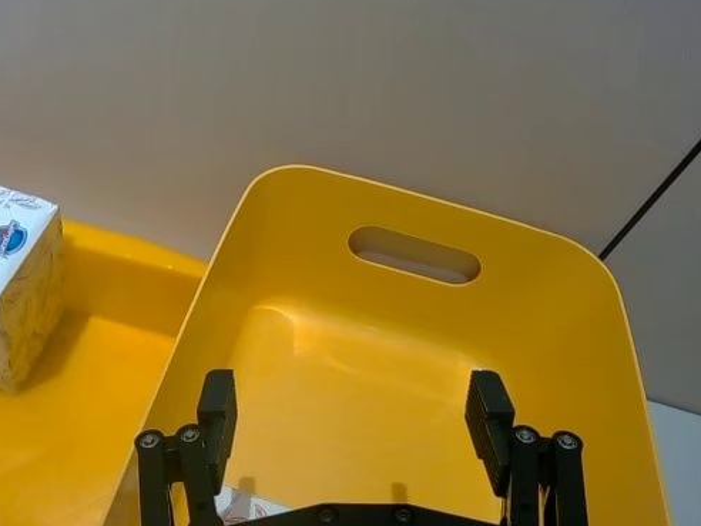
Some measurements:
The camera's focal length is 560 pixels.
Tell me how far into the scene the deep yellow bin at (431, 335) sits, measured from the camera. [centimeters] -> Somewhere near 38.0 centimeters.
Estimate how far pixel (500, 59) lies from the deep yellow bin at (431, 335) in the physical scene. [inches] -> About 7.5 inches.
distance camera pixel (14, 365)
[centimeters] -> Its depth is about 27.7 centimeters.
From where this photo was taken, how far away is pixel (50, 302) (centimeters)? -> Close to 30.2 centimeters.
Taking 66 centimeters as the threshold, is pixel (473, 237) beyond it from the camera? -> No.
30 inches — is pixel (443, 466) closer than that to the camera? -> Yes.
